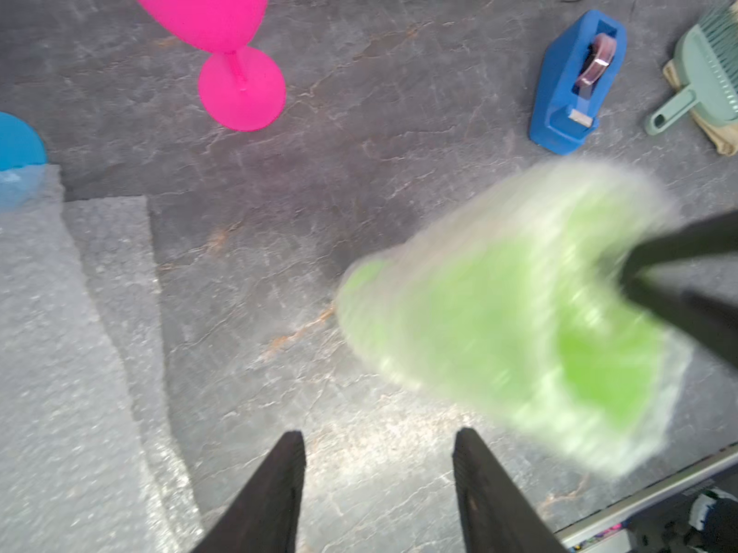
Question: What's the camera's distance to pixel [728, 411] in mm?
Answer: 357

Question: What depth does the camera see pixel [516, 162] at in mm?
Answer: 328

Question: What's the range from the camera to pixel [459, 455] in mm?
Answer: 89

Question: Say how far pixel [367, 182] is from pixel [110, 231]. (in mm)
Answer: 222

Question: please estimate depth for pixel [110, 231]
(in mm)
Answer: 256

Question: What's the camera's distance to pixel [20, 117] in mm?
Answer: 252

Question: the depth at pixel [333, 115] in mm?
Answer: 297

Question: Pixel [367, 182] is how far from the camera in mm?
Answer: 298

